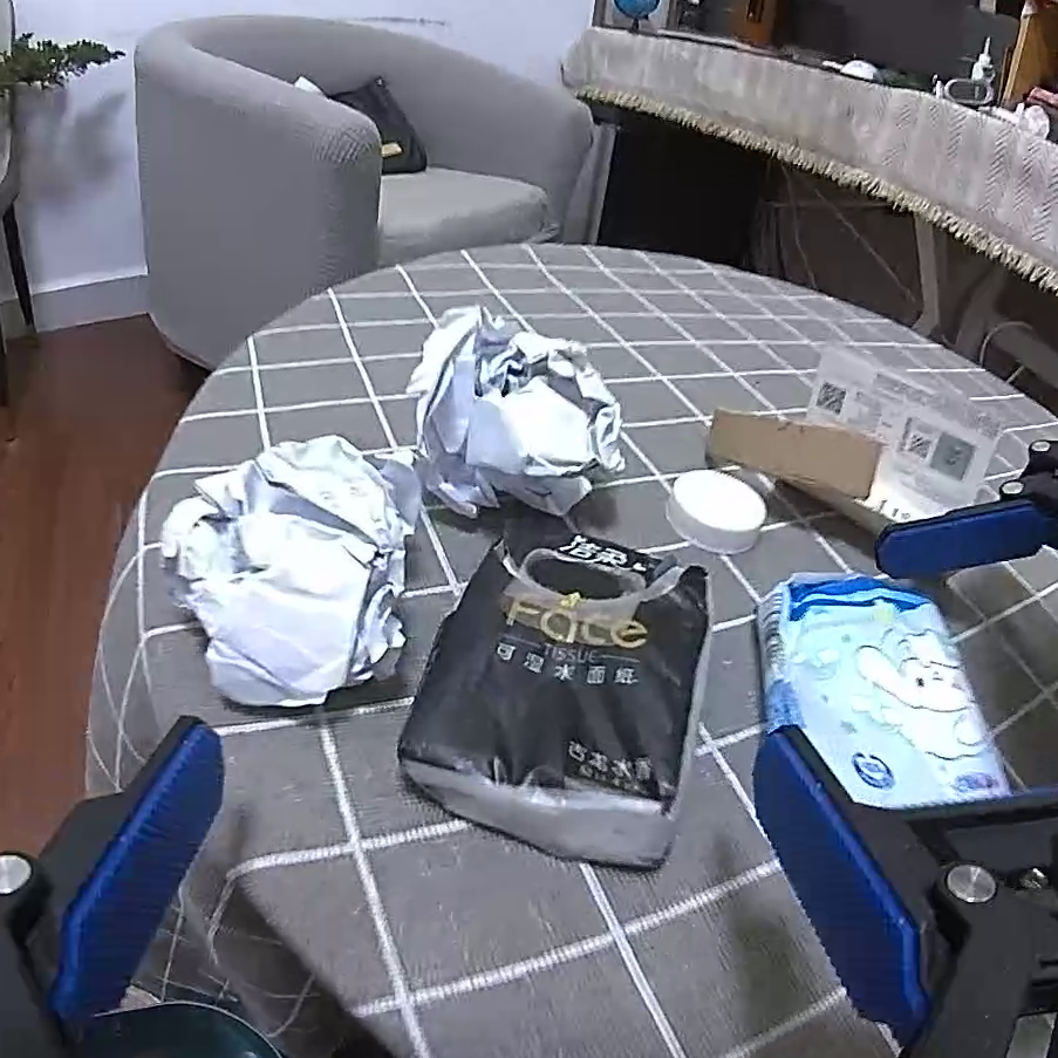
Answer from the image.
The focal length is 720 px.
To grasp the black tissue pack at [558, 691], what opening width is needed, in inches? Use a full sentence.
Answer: To grasp the black tissue pack at [558, 691], the gripper must open about 2.2 in.
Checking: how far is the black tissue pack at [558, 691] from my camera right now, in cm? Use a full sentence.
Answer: The distance from the camera to the black tissue pack at [558, 691] is 13.9 cm.
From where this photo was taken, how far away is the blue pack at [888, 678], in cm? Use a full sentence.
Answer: The distance between the lens and the blue pack at [888, 678] is 15.0 cm.
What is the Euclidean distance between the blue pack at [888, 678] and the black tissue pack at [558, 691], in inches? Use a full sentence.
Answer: The blue pack at [888, 678] and the black tissue pack at [558, 691] are 3.3 in apart.
